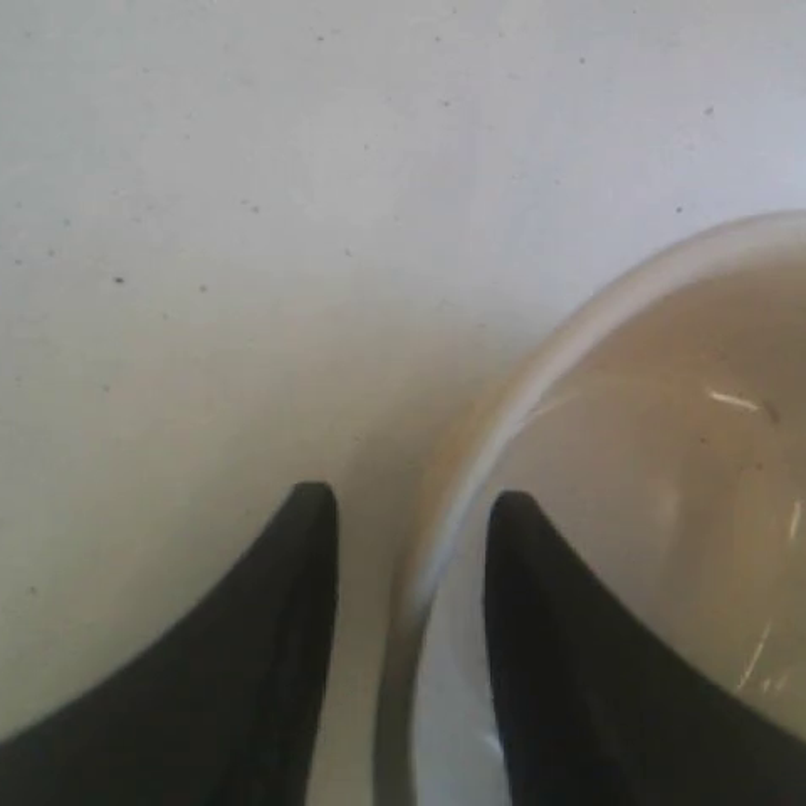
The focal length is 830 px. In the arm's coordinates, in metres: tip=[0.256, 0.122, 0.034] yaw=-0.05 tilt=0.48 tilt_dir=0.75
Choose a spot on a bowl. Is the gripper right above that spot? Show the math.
Bowl: pixel (734, 504)
Going straight down, the gripper lands at: (367, 541)
Gap right in the picture ≈ 0.073 m
Gap up in the picture ≈ 0.005 m
Picture right, in the arm's axes = (cos(yaw), sin(yaw)) = (cos(-0.05), sin(-0.05)) = (0.999, -0.050)
Picture up, in the arm's axes = (-sin(yaw), cos(yaw)) = (0.050, 0.999)
Move = gap right * picture right + gap up * picture up = 0.073 * (0.999, -0.050) + 0.005 * (0.050, 0.999) = (0.073, 0.001) m
Goal = tip + move = (0.256, 0.122) + (0.073, 0.001) = (0.329, 0.123) m
Length of the move = sqrt(0.073^2 + 0.001^2) = 0.073 m
Lined up (within 0.02 m)? 0.073 >= 0.02, so no
